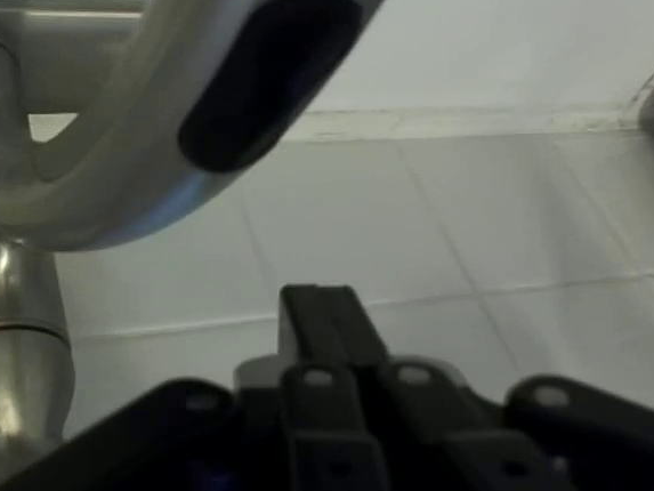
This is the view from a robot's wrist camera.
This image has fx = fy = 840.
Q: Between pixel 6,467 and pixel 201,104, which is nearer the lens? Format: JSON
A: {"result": "pixel 201,104"}
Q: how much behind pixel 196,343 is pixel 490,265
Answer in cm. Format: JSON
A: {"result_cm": 9.4}
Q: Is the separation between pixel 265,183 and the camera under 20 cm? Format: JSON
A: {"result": false}
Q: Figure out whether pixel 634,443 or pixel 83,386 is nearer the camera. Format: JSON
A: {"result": "pixel 634,443"}
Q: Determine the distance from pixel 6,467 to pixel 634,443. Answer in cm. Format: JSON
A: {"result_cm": 18.3}
